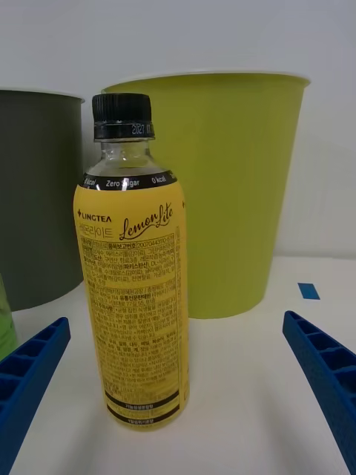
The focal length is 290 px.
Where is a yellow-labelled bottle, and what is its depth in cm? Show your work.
Location: (133, 267)
Edges: (82, 267), (186, 251)
Size in pixels = √((186 - 82)² + (267 - 251)²) = 105 px
Physical size ≈ 5.9 cm
Depth = focal length × physical size / size in pixels = 290 × 5.9 / 105 = 16.3 cm
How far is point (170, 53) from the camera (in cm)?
38.3
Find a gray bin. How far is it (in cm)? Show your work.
Location: (38, 201)
Edges: (41, 93), (41, 304)
Size in pixels = 304 - 93 = 211 px
Physical size ≈ 22.8 cm
Depth = focal length × physical size / size in pixels = 290 × 22.8 / 211 = 31.3 cm
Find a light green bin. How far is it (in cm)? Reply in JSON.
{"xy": [223, 194], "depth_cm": 25.5}
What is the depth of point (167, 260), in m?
0.155
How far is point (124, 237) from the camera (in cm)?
14.2
